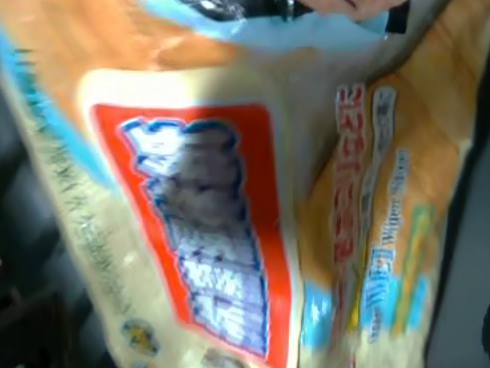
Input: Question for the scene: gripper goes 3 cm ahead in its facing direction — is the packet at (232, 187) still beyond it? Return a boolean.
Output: false
